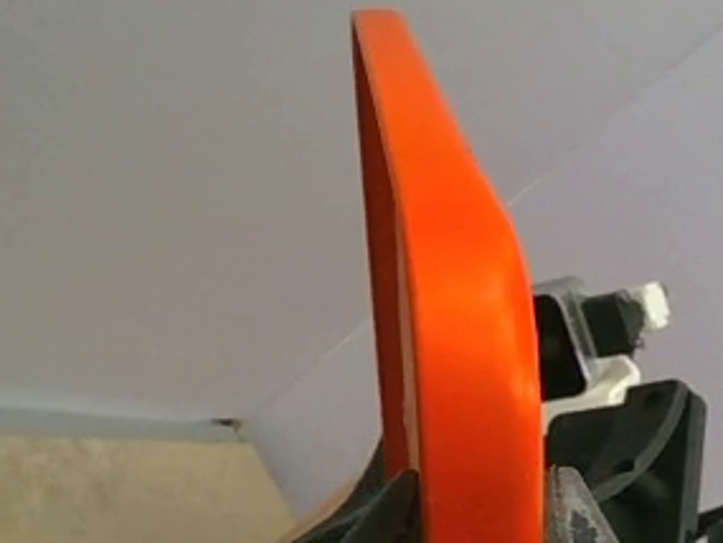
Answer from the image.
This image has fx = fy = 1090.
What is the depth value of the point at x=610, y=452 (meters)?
0.332
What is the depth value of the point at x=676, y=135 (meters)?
0.921
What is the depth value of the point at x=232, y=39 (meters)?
0.640
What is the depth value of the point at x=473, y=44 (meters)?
0.759
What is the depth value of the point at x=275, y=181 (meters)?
0.775
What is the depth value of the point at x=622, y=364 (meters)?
0.404
